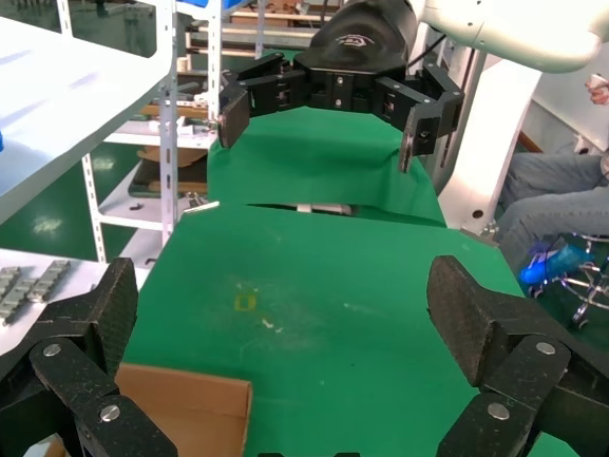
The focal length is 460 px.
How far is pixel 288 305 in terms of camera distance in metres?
0.69

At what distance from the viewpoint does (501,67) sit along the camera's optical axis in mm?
1890

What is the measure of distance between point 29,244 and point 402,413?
6.976ft

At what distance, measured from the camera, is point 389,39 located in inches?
13.37

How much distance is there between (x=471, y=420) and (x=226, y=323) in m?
0.58

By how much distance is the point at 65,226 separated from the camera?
225.3cm

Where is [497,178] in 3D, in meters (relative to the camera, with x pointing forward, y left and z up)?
(2.154, -0.845, 0.218)

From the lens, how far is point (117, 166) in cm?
284.2

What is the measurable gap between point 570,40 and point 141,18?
19.444 feet

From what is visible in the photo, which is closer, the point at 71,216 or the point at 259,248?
the point at 259,248

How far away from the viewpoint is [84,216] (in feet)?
7.69

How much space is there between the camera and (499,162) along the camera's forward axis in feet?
6.91

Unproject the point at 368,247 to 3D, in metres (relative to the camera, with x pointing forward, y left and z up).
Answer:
(0.849, -0.113, -0.035)

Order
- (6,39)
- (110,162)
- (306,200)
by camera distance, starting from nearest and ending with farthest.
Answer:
(6,39) → (306,200) → (110,162)

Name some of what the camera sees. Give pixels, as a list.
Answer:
- seated person (604, 184)

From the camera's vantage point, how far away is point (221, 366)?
57.3 cm

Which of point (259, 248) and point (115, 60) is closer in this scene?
point (115, 60)

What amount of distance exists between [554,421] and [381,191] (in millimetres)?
1505
